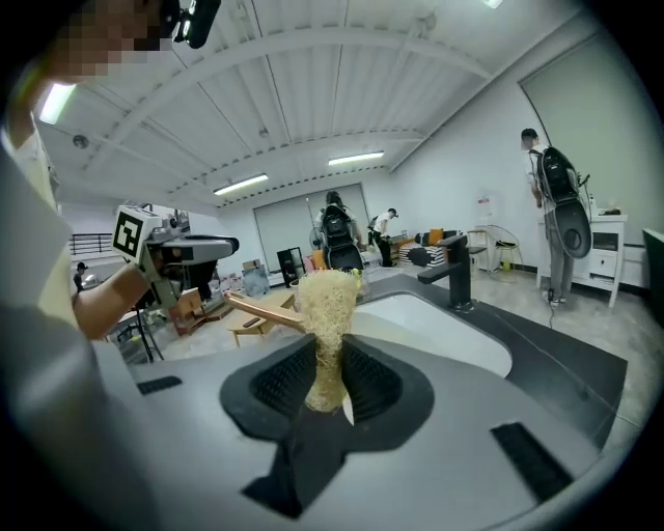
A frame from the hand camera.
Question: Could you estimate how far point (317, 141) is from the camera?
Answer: 8.2 ft.

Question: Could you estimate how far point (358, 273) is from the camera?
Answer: 1.9 ft.

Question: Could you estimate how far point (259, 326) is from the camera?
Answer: 4.2 ft.

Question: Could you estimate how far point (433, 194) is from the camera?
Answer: 10.1 ft.

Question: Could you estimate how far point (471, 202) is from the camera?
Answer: 7.1 ft.

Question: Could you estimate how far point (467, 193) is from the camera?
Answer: 7.1 ft.

